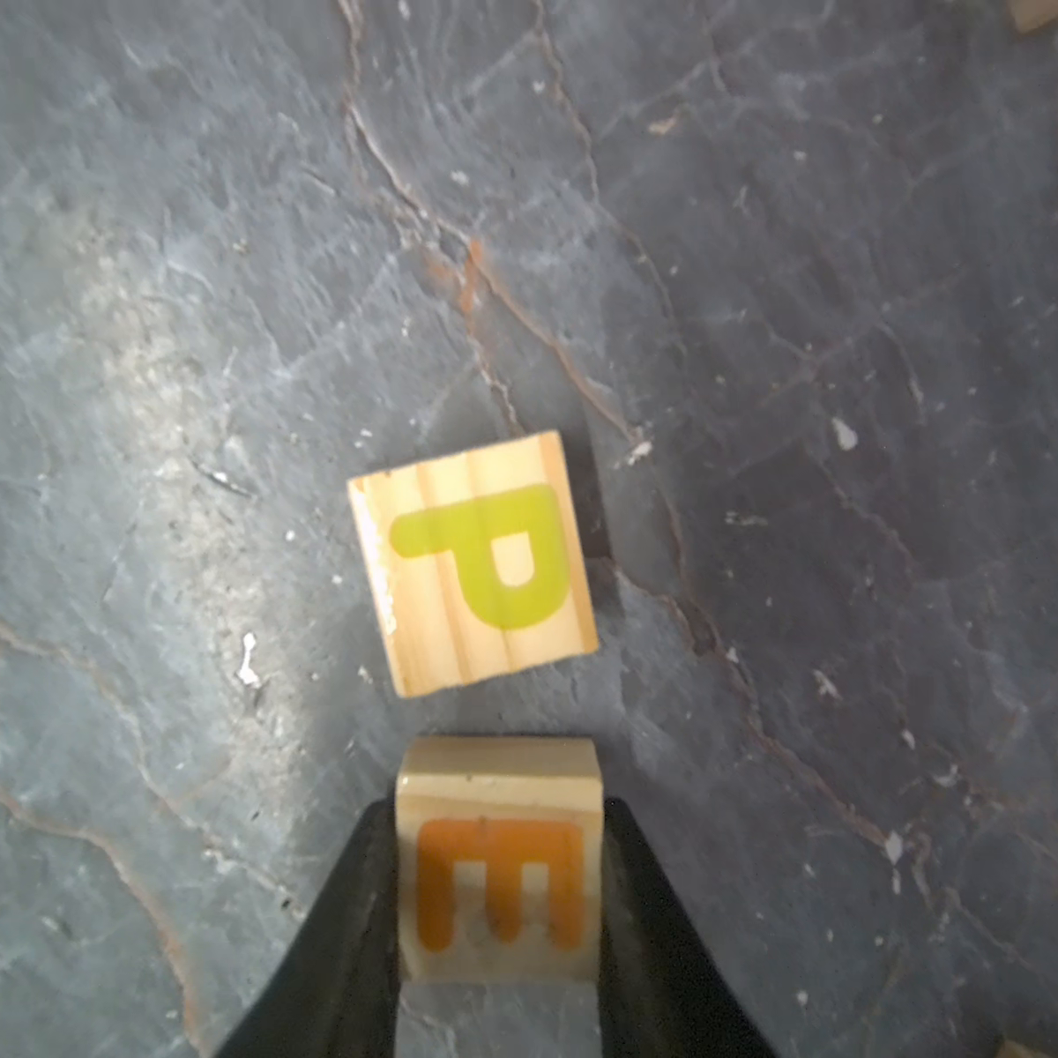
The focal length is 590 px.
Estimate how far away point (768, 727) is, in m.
0.10
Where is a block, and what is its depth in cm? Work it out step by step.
Pixel: (464, 523)
Edges: (451, 455), (502, 673)
Apparent span = √((502 − 451)² + (673 − 455)²) = 224 px
Physical span ≈ 3.0 cm
Distance from the camera = focal length × physical span ÷ apparent span = 590 × 3.0 ÷ 224 = 7.9 cm
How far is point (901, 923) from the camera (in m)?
0.11
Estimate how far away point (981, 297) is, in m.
0.10
